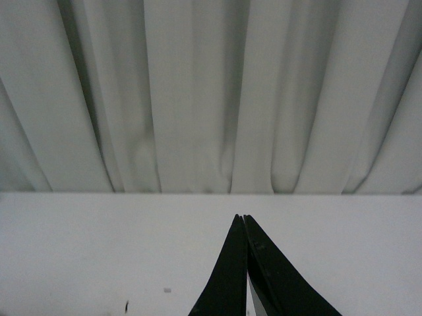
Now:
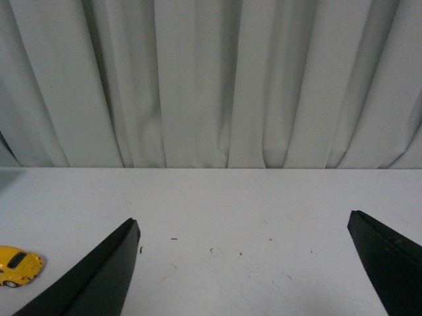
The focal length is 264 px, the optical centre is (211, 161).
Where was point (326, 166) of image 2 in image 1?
[342, 192]
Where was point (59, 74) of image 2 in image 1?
[32, 90]
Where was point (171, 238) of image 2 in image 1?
[164, 290]
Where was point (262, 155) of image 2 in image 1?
[270, 180]
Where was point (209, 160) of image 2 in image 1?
[209, 185]
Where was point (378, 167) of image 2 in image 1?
[403, 192]
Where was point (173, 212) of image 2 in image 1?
[167, 252]
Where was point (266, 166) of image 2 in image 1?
[275, 192]
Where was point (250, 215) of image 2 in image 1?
hidden
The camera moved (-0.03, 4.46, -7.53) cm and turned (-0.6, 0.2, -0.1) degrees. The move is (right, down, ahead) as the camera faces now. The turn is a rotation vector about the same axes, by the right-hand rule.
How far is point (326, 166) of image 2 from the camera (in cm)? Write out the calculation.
Same point in image 1: (342, 192)
Lens distortion: small
Corrected for the turn = (342, 192) rotated by (0.6, -0.2, 0.1) degrees = (341, 189)
Disparity in y = 189 - 166 = 23 px
Pixels from centre = 189 - 161 = 28 px
Depth = (focal length * move down - pixels from centre * move ahead) / disparity = (264 * 4.46 - 28 * (-7.53)) / 23 = (1177.44 - (-210.84)) / 23 = 1388.28 / 23 = 60.4 cm
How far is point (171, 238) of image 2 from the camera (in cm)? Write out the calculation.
Same point in image 1: (164, 290)
Lens distortion: small
Corrected for the turn = (164, 290) rotated by (0.6, -0.2, 0.1) degrees = (163, 287)
Disparity in y = 287 - 238 = 49 px
Pixels from centre = 287 - 161 = 126 px
Depth = (focal length * move down - pixels from centre * move ahead) / disparity = (264 * 4.46 - 126 * (-7.53)) / 49 = (1177.44 - (-948.78)) / 49 = 2126.22 / 49 = 43.4 cm
